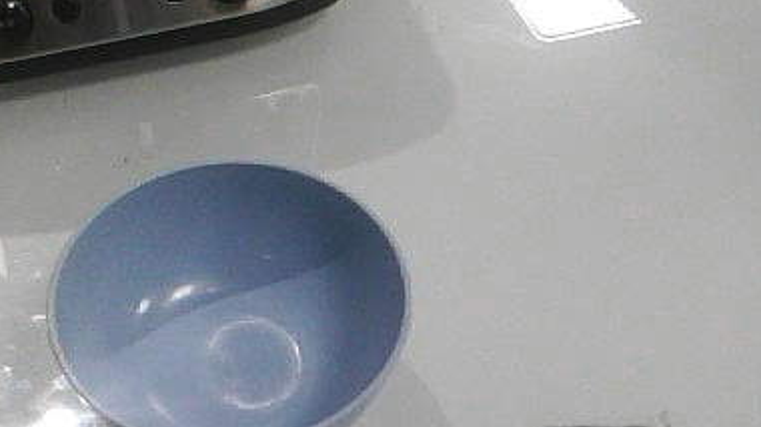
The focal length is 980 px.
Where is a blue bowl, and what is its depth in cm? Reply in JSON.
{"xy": [231, 297], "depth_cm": 42.8}
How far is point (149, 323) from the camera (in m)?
0.419
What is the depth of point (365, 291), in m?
0.390
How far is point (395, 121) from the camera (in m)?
0.502
